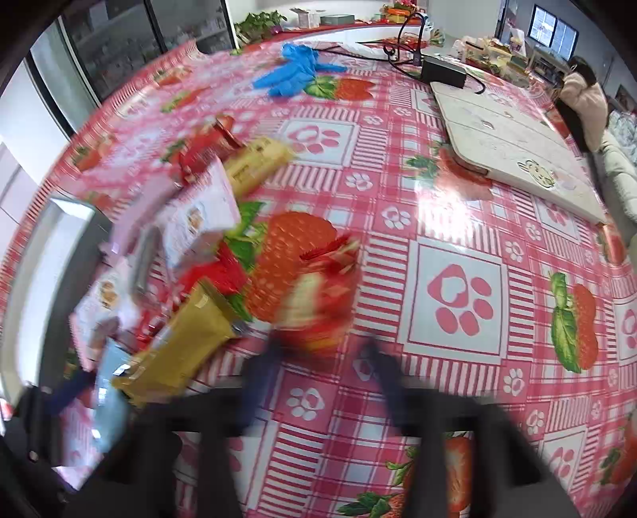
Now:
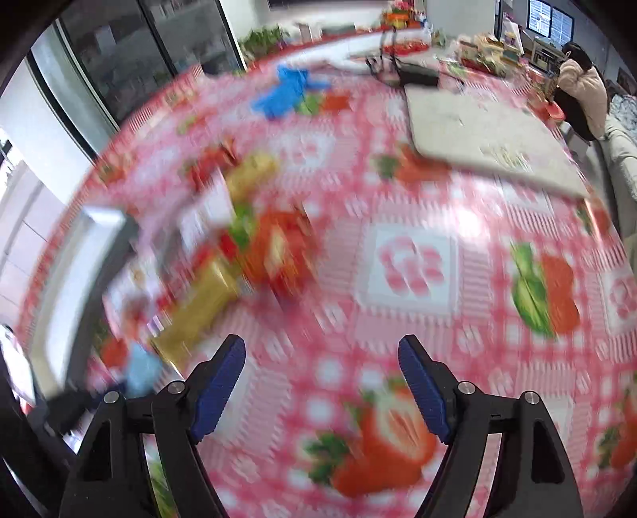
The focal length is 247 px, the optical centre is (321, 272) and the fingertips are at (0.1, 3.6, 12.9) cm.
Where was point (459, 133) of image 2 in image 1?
[495, 142]
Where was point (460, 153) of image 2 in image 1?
[500, 165]
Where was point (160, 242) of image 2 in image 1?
[134, 243]
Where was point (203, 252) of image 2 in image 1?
[191, 265]
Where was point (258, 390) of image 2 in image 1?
[280, 453]
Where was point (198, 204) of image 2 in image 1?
[186, 197]
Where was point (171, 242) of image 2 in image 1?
[148, 245]
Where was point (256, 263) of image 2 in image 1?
[267, 287]
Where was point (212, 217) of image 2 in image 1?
[205, 219]
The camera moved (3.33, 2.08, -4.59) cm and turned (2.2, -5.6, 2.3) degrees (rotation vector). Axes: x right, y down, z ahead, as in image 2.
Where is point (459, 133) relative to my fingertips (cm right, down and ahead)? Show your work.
Match in image 1: (495, 142)
Lens distortion: too large to triangulate
Estimated depth ~ 21.2 cm
Right of the camera ~ 15.6 cm
Down from the camera ~ -15.7 cm
Offset = (right, down, depth) - fingertips = (15.6, -15.7, 21.2) - (0.1, 3.6, 12.9) = (15.5, -19.3, 8.3) cm
Between the fingers? no
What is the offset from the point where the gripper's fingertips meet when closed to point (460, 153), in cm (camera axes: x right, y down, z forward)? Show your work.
Match in image 1: (500, 165)
Lens distortion: too large to triangulate
Estimated depth ~ 19.7 cm
Right of the camera ~ 14.0 cm
Down from the camera ~ -12.0 cm
Offset = (right, down, depth) - fingertips = (14.0, -12.0, 19.7) - (0.1, 3.6, 12.9) = (13.9, -15.6, 6.8) cm
Between the fingers? no
